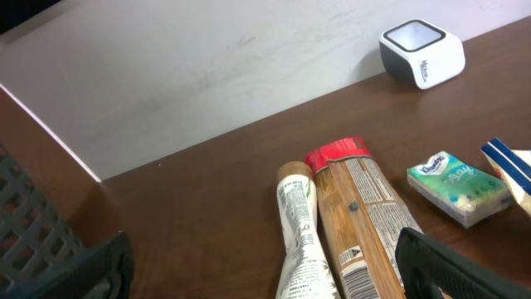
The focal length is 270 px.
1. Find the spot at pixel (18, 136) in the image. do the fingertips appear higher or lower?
lower
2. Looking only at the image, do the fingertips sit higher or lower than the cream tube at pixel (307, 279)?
higher
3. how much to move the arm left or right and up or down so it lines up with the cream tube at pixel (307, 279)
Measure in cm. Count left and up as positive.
(-3.4, -11.8)
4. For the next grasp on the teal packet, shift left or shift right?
right
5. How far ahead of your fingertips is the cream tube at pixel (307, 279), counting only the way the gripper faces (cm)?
7.9
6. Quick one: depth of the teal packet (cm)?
23.8
